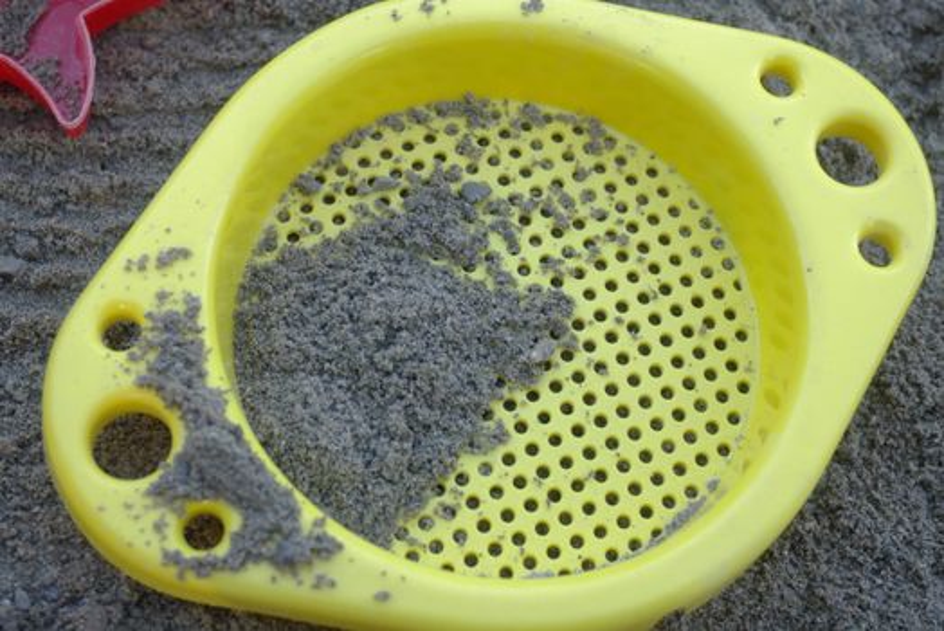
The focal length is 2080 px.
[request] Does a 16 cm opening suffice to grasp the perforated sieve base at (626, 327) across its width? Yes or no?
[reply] yes
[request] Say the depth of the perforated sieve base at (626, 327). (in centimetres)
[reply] 55.9 cm
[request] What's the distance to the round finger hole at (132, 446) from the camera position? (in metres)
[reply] 0.549 m
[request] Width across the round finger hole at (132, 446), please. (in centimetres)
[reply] 2.1 cm
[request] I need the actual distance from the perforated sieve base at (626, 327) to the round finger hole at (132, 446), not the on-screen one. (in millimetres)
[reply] 135 mm
